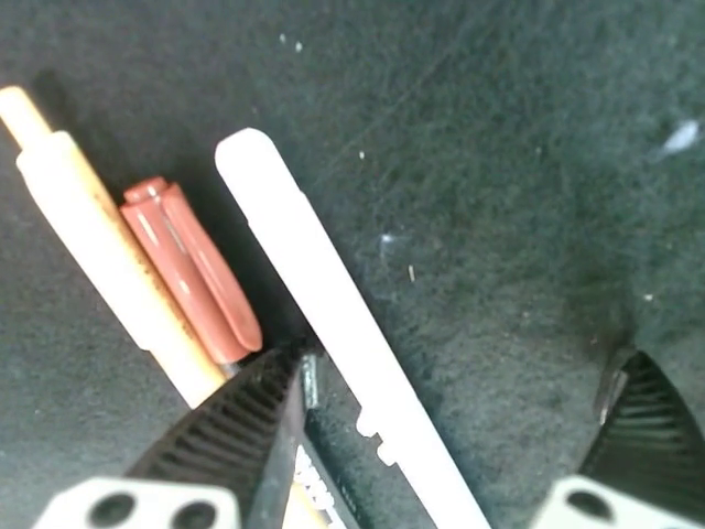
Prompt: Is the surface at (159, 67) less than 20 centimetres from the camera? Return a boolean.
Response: true

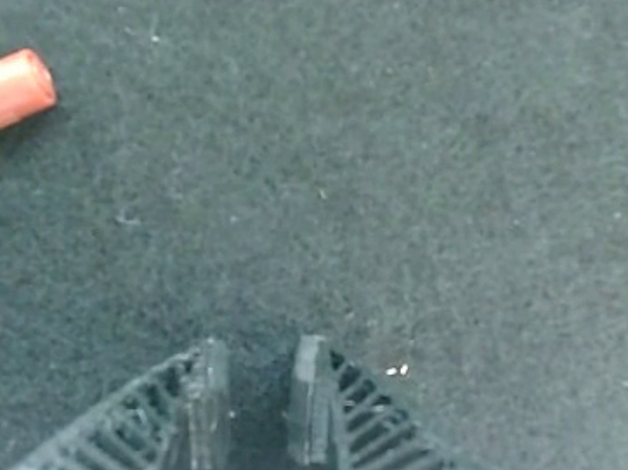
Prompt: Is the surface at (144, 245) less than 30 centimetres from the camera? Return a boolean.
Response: true

